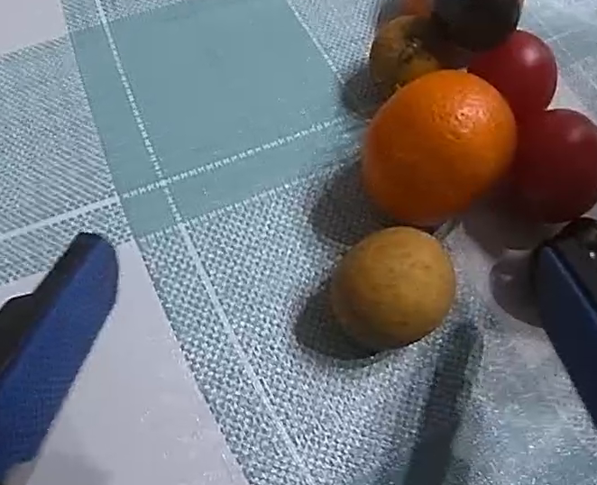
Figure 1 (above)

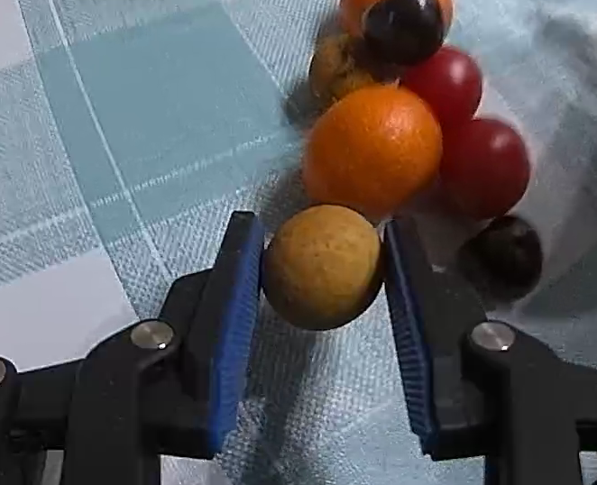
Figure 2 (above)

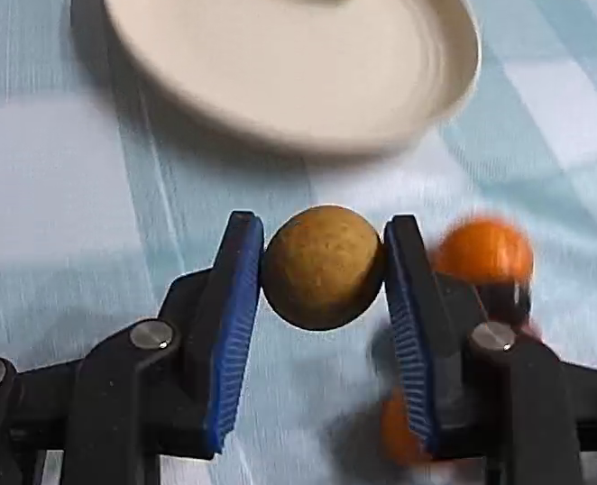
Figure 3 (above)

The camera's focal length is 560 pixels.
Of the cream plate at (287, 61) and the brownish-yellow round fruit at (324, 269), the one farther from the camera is the cream plate.
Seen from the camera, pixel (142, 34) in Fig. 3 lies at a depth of 23.2 cm.
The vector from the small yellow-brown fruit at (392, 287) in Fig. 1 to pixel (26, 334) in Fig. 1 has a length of 7.2 cm.
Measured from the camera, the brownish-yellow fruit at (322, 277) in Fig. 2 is 11.5 cm away.
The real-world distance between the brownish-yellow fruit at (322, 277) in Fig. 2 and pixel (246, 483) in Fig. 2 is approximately 6.3 cm.
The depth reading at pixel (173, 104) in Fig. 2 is 17.6 cm.
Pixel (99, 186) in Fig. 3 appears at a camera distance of 20.7 cm.
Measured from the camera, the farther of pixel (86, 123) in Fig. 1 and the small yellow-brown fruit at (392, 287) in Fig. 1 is pixel (86, 123) in Fig. 1.
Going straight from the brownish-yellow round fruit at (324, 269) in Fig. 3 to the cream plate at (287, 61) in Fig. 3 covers 17.1 cm.
